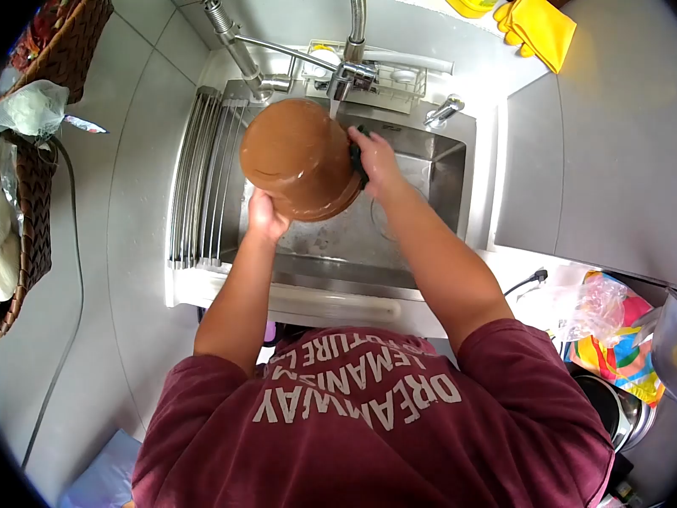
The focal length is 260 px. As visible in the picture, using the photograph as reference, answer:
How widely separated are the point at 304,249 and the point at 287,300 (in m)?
0.230

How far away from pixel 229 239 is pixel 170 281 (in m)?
0.208

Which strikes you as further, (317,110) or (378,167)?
(378,167)

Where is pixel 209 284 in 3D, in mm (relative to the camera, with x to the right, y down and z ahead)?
(-274, 65, 501)

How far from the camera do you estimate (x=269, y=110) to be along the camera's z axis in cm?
30.5

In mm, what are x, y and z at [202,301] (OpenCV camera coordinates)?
(-292, 102, 497)

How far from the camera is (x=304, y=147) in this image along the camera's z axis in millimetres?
295

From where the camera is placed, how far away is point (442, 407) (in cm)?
17.3

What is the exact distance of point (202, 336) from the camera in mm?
312

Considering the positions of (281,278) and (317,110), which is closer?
(317,110)

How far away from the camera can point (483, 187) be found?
1.651ft

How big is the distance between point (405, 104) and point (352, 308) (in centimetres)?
44.6

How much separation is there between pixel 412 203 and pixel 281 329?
1.648 feet

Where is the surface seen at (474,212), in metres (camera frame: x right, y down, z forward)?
(0.298, -0.091, 0.513)

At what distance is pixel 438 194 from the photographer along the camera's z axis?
0.668 metres

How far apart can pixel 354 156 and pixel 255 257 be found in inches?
8.25

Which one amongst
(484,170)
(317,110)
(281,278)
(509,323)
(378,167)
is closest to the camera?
(509,323)

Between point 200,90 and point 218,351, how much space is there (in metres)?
0.472

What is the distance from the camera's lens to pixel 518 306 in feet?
1.782

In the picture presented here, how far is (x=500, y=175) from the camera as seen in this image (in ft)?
1.521

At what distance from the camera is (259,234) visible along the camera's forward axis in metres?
0.397

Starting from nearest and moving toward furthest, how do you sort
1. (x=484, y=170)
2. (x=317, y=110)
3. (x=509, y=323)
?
(x=509, y=323)
(x=317, y=110)
(x=484, y=170)

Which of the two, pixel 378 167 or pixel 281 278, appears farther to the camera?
pixel 281 278
